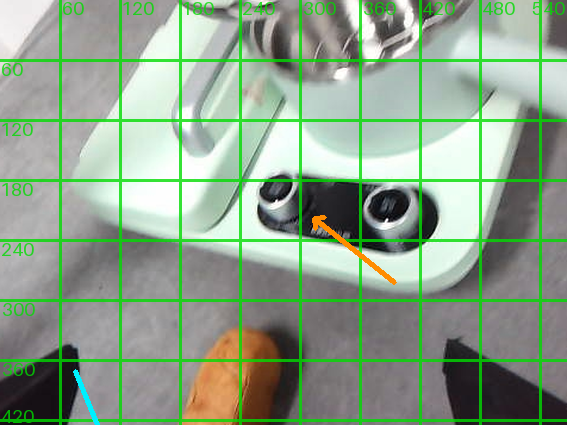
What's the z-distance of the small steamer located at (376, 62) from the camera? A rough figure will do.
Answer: About 306 millimetres.
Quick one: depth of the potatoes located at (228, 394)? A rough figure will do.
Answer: About 343 millimetres.
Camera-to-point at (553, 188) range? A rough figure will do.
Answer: About 371 millimetres.
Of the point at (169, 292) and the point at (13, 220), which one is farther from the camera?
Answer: The point at (13, 220).
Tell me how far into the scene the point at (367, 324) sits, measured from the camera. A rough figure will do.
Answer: About 378 millimetres.
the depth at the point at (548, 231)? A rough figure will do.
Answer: About 358 millimetres.
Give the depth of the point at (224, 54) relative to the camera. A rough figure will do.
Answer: About 411 millimetres.
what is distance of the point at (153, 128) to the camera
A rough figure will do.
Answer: About 460 millimetres.
